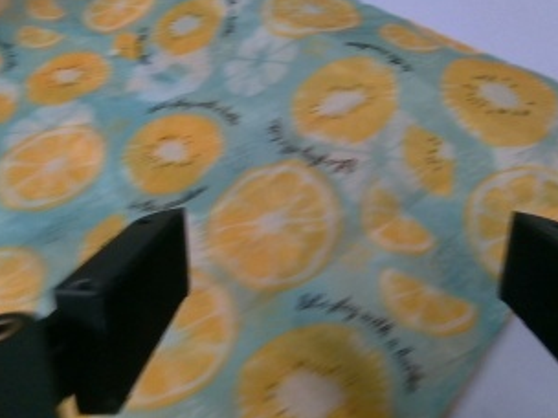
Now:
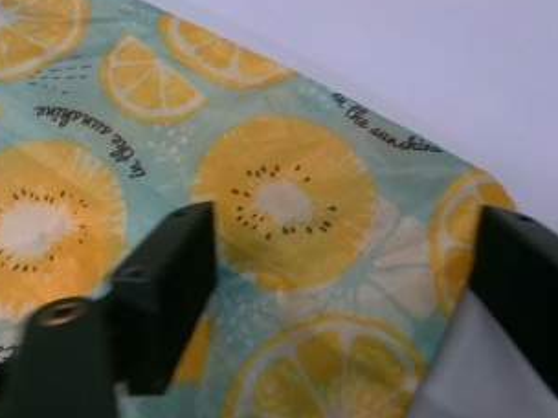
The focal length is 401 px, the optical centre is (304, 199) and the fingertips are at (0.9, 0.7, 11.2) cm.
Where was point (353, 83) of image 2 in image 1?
[527, 59]
